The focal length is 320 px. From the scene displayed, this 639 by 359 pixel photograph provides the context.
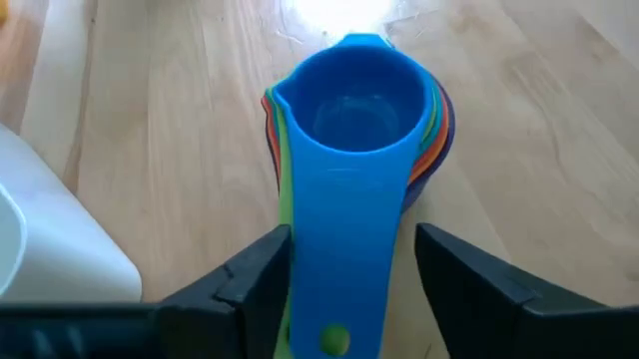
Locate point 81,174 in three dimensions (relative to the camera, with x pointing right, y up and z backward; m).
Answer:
(-0.156, 0.004, -0.208)

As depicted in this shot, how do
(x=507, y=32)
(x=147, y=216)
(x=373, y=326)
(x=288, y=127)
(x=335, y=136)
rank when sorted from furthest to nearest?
(x=507, y=32) → (x=147, y=216) → (x=335, y=136) → (x=288, y=127) → (x=373, y=326)

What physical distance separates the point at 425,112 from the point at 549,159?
112mm

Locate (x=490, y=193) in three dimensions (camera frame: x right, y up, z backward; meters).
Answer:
(0.095, -0.007, -0.180)

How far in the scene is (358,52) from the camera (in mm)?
140

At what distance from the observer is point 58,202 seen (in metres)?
0.156

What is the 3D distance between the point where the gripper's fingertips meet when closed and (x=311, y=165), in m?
0.029

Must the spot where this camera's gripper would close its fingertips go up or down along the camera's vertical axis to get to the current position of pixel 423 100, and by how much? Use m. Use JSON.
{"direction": "up", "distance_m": 0.051}

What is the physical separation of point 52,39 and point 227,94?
0.596 feet

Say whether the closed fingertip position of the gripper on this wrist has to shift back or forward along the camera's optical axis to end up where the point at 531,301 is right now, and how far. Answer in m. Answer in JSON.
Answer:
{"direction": "back", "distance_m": 0.051}

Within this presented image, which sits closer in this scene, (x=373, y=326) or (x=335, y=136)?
(x=373, y=326)

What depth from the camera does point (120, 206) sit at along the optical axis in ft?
0.637

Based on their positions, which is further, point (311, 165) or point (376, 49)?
point (376, 49)

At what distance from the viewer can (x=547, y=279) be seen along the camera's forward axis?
15.7 centimetres

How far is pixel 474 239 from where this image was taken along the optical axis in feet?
0.553

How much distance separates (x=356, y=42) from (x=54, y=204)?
155 millimetres

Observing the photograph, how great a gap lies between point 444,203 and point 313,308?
0.108m

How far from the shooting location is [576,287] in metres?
0.154

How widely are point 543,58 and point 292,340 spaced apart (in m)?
0.246

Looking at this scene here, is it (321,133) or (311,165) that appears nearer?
(311,165)

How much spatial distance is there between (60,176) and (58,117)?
2.14 inches

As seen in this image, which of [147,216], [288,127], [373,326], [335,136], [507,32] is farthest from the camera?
[507,32]

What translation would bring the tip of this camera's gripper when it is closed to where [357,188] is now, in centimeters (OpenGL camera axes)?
(0.2, 1.6, -0.2)

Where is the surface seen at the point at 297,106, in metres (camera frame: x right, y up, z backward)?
(-0.010, 0.031, -0.136)

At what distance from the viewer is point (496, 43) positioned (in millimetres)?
234

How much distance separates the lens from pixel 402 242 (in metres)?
0.171

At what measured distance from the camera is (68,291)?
11.9 cm
